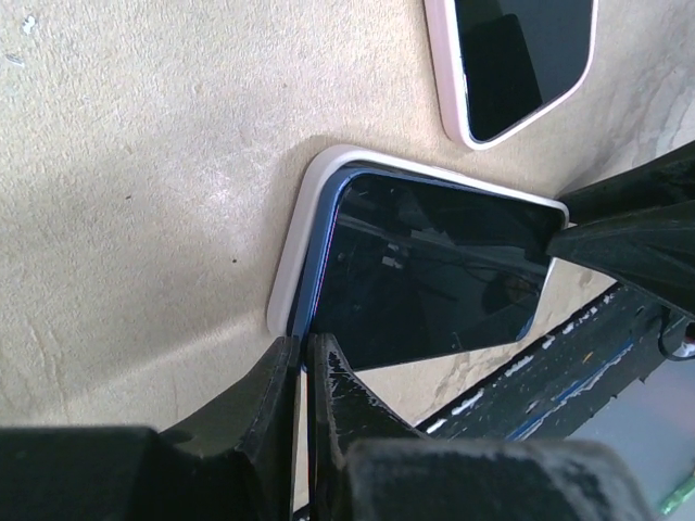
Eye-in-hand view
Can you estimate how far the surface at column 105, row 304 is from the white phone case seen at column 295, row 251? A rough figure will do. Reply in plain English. ~6 cm
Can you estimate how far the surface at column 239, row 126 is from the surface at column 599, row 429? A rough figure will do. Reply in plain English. ~39 cm
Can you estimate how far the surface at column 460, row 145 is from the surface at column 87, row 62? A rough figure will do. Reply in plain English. ~13 cm
